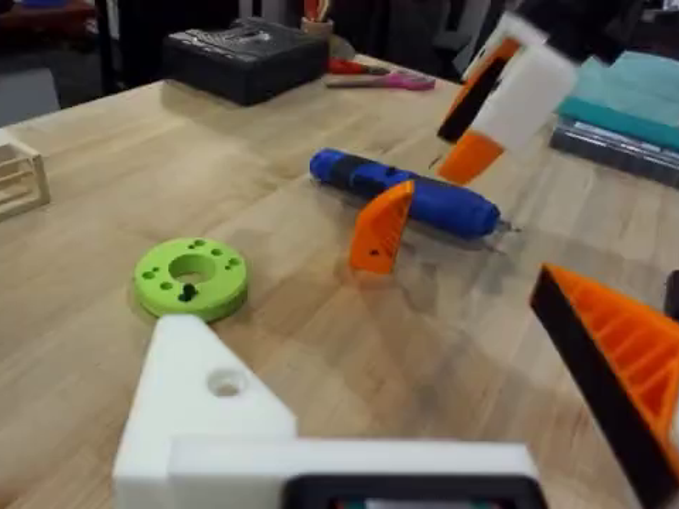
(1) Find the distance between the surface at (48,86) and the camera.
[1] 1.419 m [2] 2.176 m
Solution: [1]
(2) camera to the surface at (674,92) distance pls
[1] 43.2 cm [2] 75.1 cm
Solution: [2]
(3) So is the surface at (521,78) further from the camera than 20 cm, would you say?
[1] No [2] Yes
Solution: [2]
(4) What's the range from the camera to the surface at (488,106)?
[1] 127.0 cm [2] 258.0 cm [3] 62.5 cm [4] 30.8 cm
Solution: [4]
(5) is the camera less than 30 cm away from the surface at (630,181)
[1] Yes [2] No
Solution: [2]
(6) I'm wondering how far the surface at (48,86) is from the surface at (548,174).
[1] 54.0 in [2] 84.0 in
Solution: [1]
